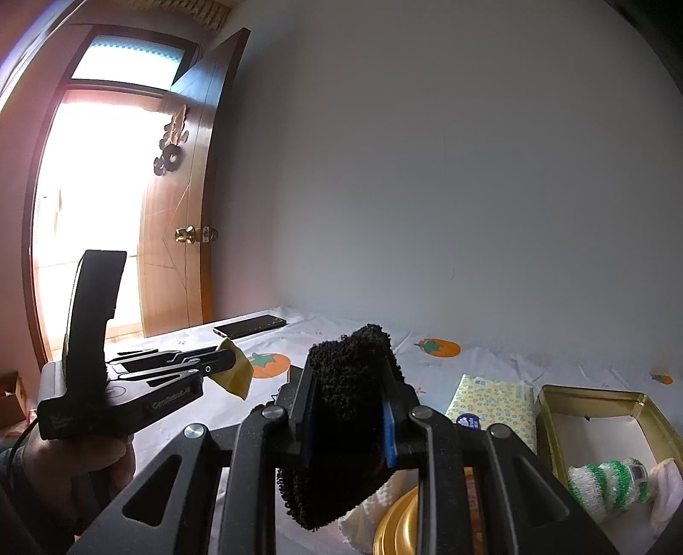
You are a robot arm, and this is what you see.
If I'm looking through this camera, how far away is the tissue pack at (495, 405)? 20.4 centimeters
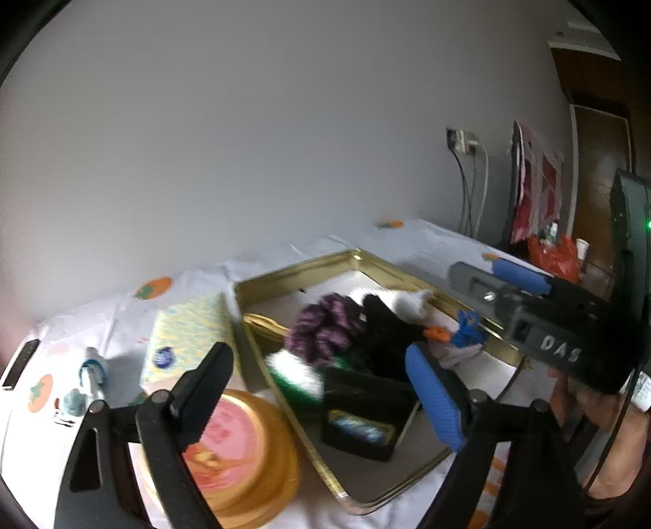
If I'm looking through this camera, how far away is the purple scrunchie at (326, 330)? 17.6 centimeters
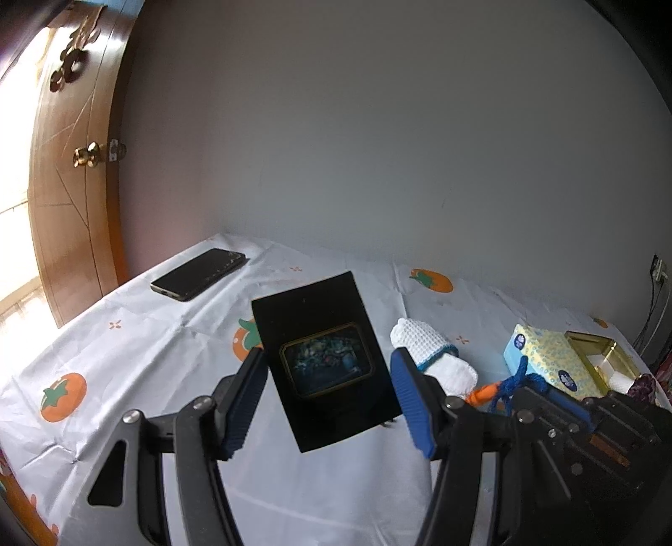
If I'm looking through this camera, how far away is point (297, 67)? 37.2 centimeters
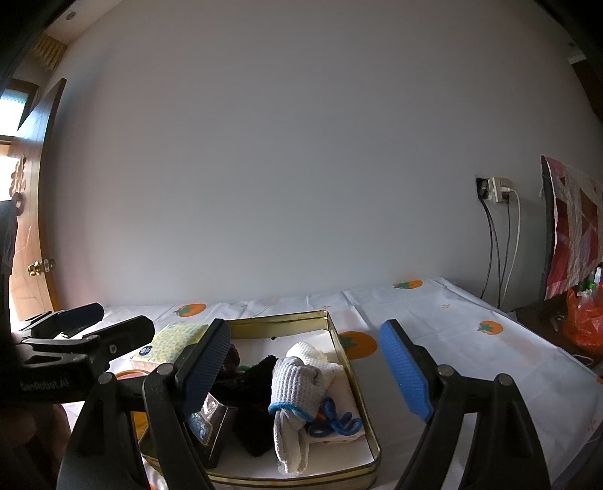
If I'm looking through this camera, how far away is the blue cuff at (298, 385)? 17.8 centimeters
